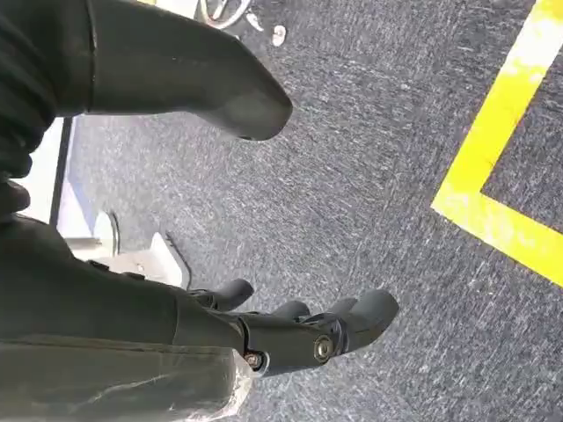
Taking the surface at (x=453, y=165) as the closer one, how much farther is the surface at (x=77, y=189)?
Looks like 1555 mm.
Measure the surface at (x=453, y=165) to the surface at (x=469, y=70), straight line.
About 136 mm.
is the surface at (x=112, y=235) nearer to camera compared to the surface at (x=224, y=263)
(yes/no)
no
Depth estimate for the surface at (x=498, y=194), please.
It's about 507 mm away.
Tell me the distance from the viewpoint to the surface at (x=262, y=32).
It's roughly 885 mm from the lens.
